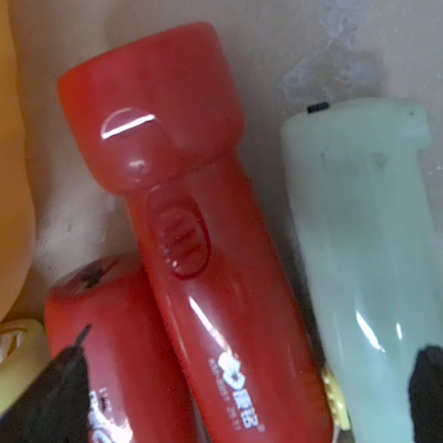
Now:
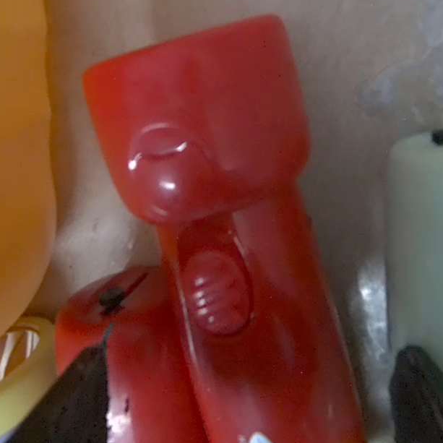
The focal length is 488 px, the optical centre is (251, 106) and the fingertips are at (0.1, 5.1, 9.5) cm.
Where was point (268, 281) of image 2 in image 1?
[220, 228]
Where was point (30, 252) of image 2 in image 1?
[16, 253]
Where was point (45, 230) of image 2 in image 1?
[26, 234]
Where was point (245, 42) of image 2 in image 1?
[183, 42]
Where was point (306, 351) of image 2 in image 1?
[256, 283]
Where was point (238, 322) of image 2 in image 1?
[199, 263]
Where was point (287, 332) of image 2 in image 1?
[240, 268]
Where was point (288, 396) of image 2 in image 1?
[245, 320]
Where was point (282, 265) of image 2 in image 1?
[230, 215]
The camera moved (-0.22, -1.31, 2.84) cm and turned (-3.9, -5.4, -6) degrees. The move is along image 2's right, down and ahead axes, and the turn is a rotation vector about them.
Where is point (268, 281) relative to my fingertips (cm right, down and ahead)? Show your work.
Match in image 1: (220, 228)
Lens distortion: small
Without the rotation = (220, 228) rotated by (3.9, 5.4, 6) degrees = (255, 192)
Shift in y = 192 - 281 = -89 px
Pixels from centre = 192 - 106 = 86 px
Depth = (focal length * move down - pixels from centre * move ahead) / shift = (488 * (-1.31) - 86 * 2.84) / (-89) = (-639.28 - 244.24) / (-89) = -883.52 / (-89) = 9.9 cm
Right of the camera ~ 0.3 cm
Down from the camera ~ 3.3 cm
From the fingertips = (right, down, depth) - fingertips = (0.3, 3.3, 9.9) - (0.1, 5.1, 9.5) = (0.2, -1.8, 0.4) cm
Would closing now pinch that exact spot? maybe
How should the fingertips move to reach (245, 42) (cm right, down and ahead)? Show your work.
Match in image 1: (183, 42)
Lens distortion: small
Without the rotation = (183, 42) rotated by (3.9, 5.4, 6) degrees = (238, 4)
Shift in y = 4 - 42 = -38 px
Pixels from centre = 4 - 106 = -102 px
Depth = (focal length * move down - pixels from centre * move ahead) / shift = (488 * (-1.31) - (-102) * 2.84) / (-38) = (-639.28 - (-289.68)) / (-38) = -349.6 / (-38) = 9.2 cm
Right of the camera = (x - centre x) * depth / focal length = (245 - 251) * 9.2 / 488 = -0.1 cm
Down from the camera = (y - centre y) * depth / focal length = (42 - 106) * 9.2 / 488 = -1.2 cm
From the fingertips = (right, down, depth) - fingertips = (-0.1, -1.2, 9.2) - (0.1, 5.1, 9.5) = (-0.2, -6.3, -0.3) cm
Would closing now pinch that exact spot? no
